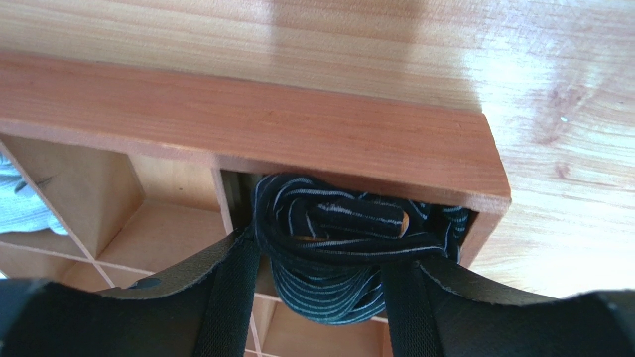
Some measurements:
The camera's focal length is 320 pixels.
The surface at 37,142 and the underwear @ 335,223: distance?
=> Estimated: 122 mm.
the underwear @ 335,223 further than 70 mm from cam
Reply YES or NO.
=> YES
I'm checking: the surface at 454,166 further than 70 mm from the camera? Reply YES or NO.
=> YES
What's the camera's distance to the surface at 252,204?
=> 109 mm or so.
